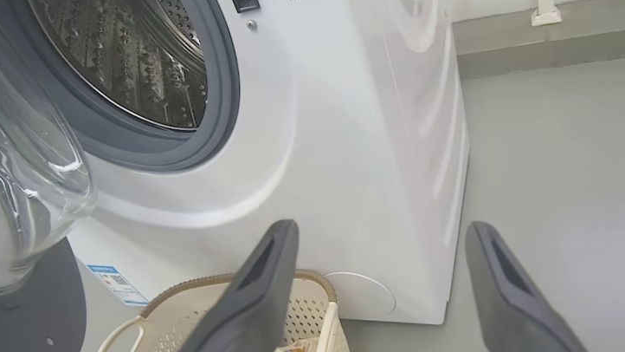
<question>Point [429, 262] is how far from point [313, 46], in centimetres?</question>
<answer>28.0 cm</answer>
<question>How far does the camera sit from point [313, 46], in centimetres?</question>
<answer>35.5 cm</answer>
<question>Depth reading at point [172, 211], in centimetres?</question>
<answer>59.7 cm</answer>
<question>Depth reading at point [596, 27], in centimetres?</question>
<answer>96.6 cm</answer>
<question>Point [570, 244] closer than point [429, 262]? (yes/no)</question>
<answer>no</answer>
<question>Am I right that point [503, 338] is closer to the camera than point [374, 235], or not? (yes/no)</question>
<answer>yes</answer>
